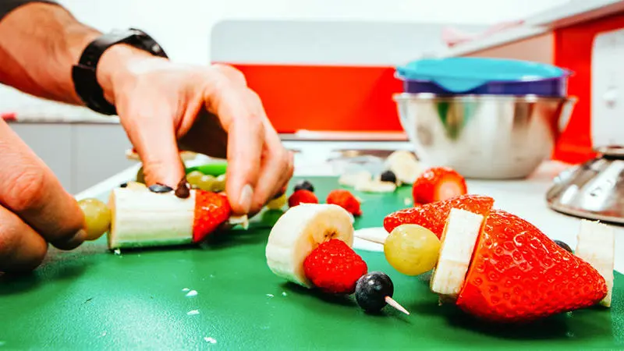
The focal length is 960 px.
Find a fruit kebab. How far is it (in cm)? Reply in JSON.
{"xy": [499, 260], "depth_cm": 31.7}
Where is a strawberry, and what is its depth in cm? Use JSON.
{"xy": [524, 274], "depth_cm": 31.7}
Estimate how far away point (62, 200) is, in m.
0.377
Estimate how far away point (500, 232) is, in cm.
32.2
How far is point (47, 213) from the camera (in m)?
0.373
